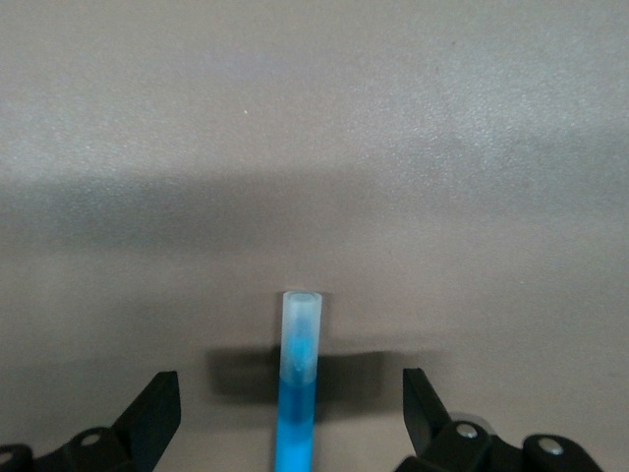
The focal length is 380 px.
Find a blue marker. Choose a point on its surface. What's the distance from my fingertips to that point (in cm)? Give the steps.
Where the fingertips would meet: pixel (291, 376), depth ≈ 16.4 cm
Blue marker: pixel (302, 305), depth ≈ 14.9 cm
Ahead = object depth − fingertip depth = 14.9 − 16.4 = -1.5 cm
Right of the fingertips ≈ 0.5 cm
Down from the fingertips ≈ -3.3 cm
Total distance = √(ahead² + right² + down²) = √((-1.5)² + 0.5² + (-3.3)²) = 3.7 cm
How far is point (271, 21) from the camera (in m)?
0.134
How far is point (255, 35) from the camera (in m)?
0.134
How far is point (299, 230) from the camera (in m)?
0.147
